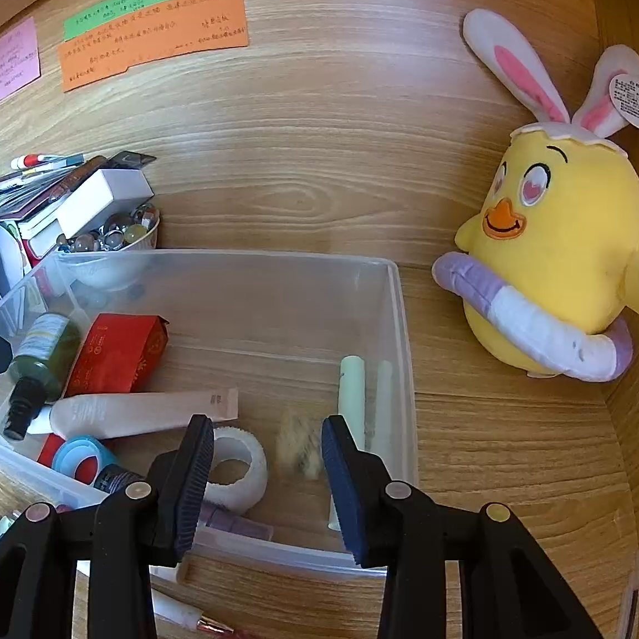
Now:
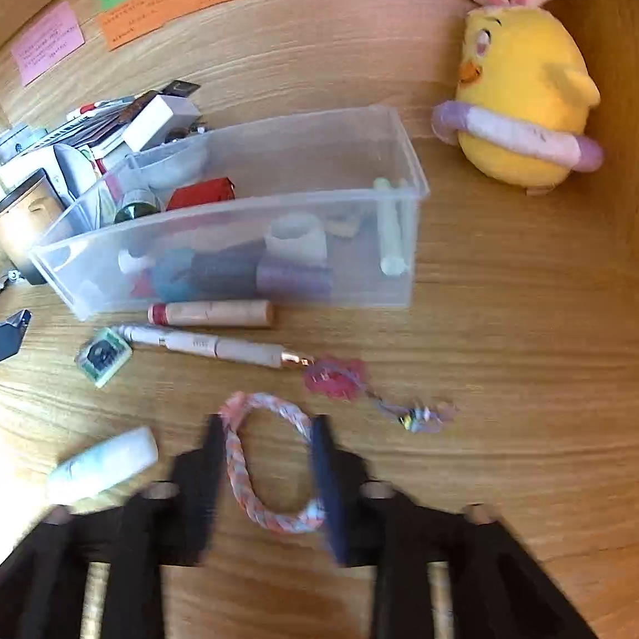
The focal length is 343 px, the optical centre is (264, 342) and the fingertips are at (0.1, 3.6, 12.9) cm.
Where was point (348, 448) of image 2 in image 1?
out of view
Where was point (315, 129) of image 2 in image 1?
[286, 272]
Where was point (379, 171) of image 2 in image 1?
[356, 336]
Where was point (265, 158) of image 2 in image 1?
[217, 287]
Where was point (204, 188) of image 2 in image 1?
[132, 322]
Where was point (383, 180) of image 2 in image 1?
[356, 360]
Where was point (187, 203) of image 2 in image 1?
[108, 342]
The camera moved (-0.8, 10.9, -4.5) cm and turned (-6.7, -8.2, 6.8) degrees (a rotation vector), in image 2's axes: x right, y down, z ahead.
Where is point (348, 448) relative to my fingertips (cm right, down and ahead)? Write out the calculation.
Same point in image 1: out of view, so can't triangulate
Depth ≈ 14.0 cm
Right of the camera ≈ 3.6 cm
Down from the camera ≈ 4.6 cm
From the fingertips = (right, down, depth) - fingertips = (3.6, 4.6, 14.0) - (0.1, 3.6, 12.9) = (3.5, 1.0, 1.1) cm
Between the fingers? maybe
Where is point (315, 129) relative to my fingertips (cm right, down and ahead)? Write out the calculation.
Same point in image 1: (286, 272)
Lens distortion: too large to triangulate
Depth ≈ 24.0 cm
Right of the camera ≈ 4.1 cm
Down from the camera ≈ -17.5 cm
From the fingertips = (right, down, depth) - fingertips = (4.1, -17.5, 24.0) - (0.1, 3.6, 12.9) = (4.0, -21.1, 11.1) cm
Between the fingers? no
